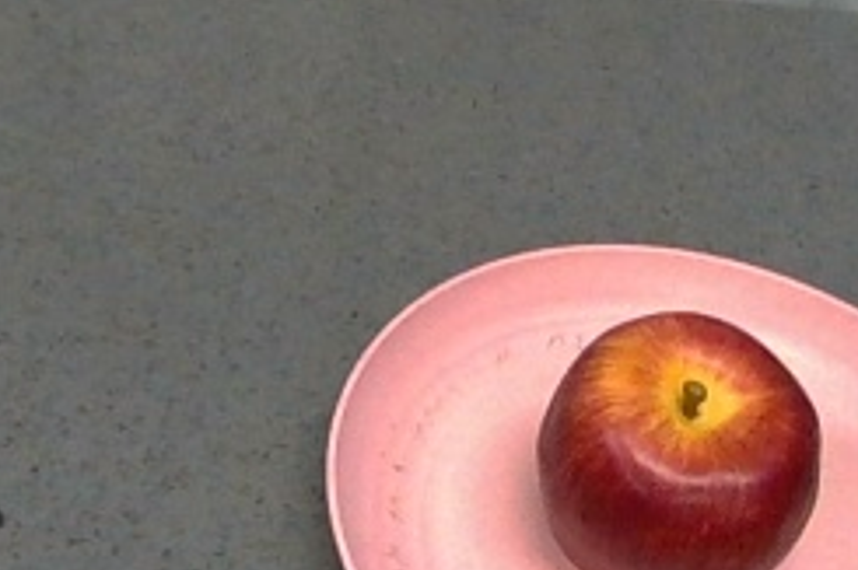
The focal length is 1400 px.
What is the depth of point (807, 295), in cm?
49.9
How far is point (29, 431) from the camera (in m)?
0.46
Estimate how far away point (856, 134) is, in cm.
64.3
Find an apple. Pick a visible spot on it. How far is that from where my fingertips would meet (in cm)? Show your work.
Where the fingertips would meet: pixel (440, 355), depth ~ 10.2 cm
Apple: pixel (677, 449), depth ~ 37.8 cm
Forward = object depth - fingertip depth = 37.8 - 10.2 = 27.6 cm
Right of the fingertips ~ 9.2 cm
Down from the fingertips ~ 7.6 cm
Straight-line distance = sqrt(forward**2 + right**2 + down**2) = sqrt(27.6**2 + 9.2**2 + 7.6**2) = 30.1 cm
